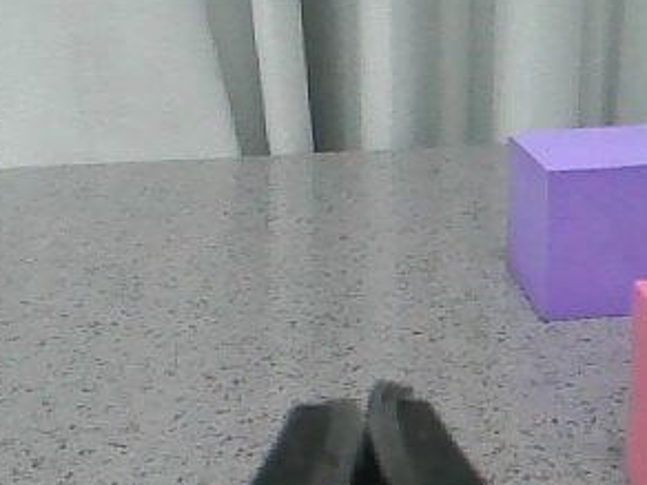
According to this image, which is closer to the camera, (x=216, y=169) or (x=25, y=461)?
(x=25, y=461)

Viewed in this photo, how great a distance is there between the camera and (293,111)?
2.175 ft

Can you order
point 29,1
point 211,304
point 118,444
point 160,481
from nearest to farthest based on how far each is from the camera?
point 160,481, point 118,444, point 211,304, point 29,1

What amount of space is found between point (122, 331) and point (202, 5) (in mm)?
282

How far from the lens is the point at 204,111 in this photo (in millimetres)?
660

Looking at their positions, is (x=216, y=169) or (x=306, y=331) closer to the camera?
(x=306, y=331)

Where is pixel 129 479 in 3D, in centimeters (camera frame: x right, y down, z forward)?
(-5.6, 6.9, 32.0)

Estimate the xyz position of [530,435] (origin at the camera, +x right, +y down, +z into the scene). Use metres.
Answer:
(0.063, 0.059, 0.331)

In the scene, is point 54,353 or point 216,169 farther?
point 216,169

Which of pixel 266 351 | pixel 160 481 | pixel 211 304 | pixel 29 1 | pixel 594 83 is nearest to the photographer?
pixel 160 481

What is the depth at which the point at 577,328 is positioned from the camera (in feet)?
1.325

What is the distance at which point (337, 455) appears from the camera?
0.343 feet

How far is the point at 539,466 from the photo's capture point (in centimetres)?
31.5

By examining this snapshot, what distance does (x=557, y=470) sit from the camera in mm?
311

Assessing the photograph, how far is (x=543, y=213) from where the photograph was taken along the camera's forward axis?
0.403 metres

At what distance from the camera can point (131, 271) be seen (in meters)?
0.483

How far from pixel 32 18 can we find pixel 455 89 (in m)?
0.260

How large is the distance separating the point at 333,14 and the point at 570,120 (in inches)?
6.39

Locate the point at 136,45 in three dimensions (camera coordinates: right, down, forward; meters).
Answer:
(-0.111, -0.117, 0.645)

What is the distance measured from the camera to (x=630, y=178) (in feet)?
1.294

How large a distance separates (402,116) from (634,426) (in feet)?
1.305

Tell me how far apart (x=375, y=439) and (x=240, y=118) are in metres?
0.578

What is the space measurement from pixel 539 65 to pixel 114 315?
33.8cm
